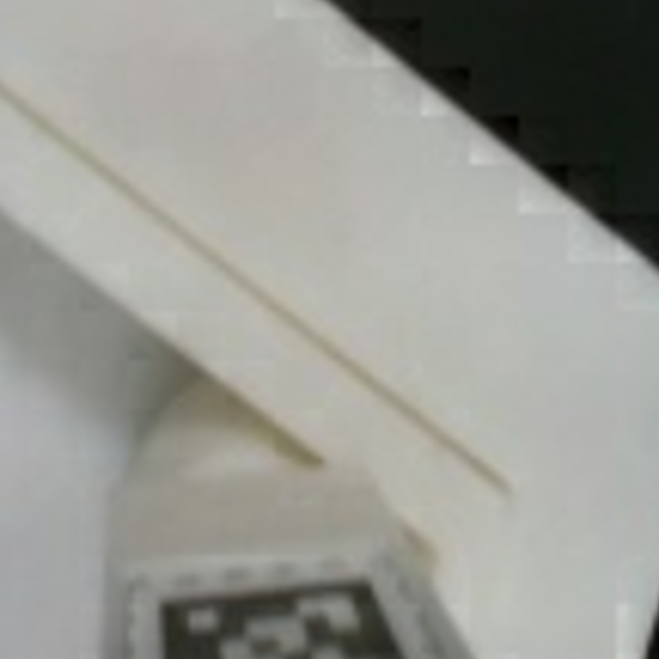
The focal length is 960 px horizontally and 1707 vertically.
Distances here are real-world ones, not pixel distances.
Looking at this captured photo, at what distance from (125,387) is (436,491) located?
0.047m

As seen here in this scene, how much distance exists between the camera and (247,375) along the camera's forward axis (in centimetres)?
11.4

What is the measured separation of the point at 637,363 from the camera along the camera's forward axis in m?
0.121

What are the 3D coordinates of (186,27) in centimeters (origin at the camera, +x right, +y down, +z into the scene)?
(-1.6, -2.0, 10.9)

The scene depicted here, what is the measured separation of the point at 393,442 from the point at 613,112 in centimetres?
5.1

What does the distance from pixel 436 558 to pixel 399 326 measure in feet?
0.055

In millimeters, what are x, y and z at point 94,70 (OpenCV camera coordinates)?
(-27, -17, 109)

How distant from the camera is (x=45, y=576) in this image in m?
0.139

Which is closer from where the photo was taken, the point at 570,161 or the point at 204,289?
the point at 204,289

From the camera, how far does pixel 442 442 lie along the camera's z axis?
4.66 inches

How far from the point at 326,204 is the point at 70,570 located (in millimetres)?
54

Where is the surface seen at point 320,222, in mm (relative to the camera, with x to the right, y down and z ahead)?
(-1, -7, 114)

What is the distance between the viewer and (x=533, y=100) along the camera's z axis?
14.4cm

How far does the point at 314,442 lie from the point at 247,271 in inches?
0.56

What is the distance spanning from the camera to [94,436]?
0.138 meters

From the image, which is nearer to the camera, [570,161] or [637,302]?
[637,302]

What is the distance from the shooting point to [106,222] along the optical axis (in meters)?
0.110

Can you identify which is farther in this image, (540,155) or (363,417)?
(540,155)

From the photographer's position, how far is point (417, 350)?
11.7 cm

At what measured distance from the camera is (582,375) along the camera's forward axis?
120mm

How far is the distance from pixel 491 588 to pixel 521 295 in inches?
0.81
